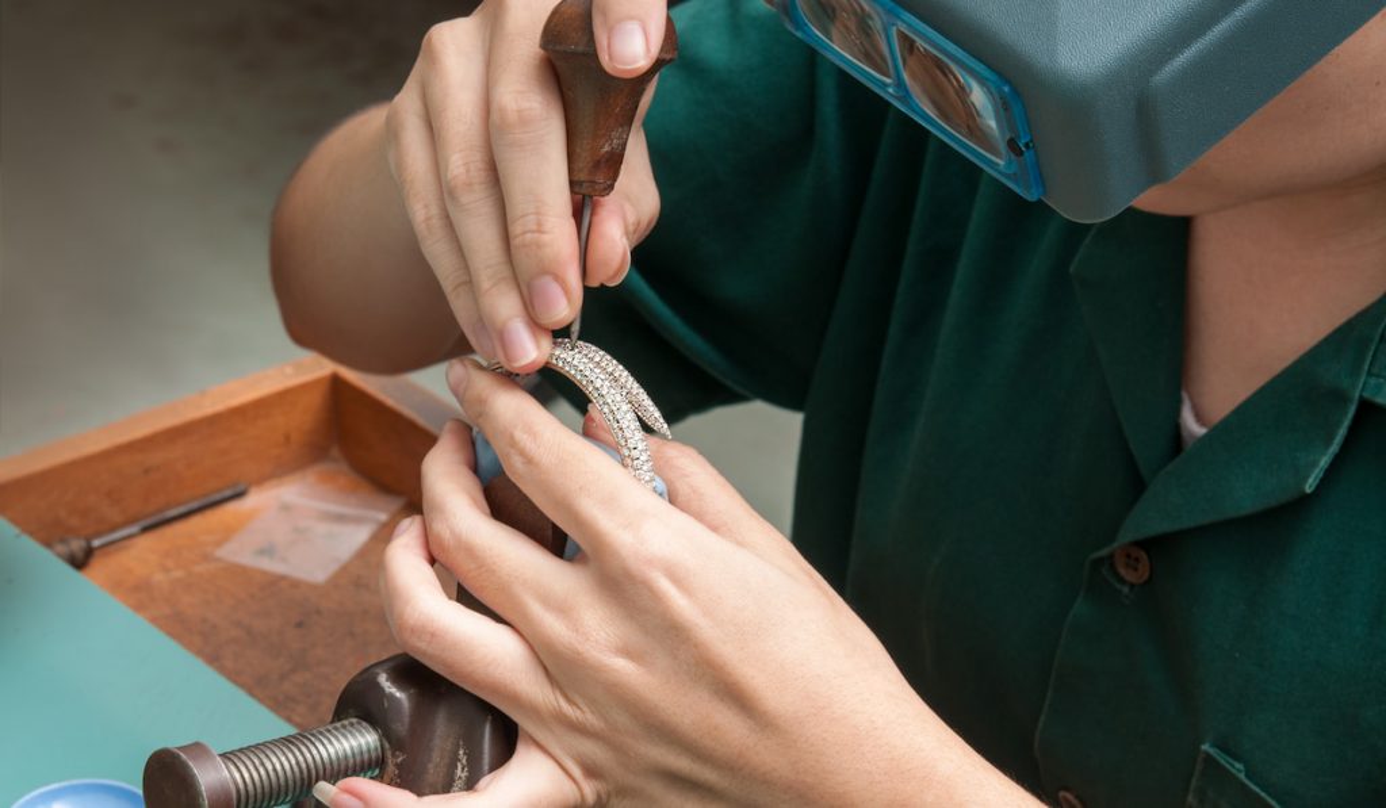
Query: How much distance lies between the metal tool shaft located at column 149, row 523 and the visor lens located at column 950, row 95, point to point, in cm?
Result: 42.4cm.
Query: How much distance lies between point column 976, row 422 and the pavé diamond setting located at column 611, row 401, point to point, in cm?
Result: 19.0cm.
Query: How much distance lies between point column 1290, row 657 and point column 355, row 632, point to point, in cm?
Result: 33.7cm.
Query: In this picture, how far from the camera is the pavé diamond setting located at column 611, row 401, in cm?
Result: 62.2cm.
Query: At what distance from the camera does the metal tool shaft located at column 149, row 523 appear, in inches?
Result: 34.4in.
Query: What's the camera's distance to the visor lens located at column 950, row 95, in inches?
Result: 22.5in.
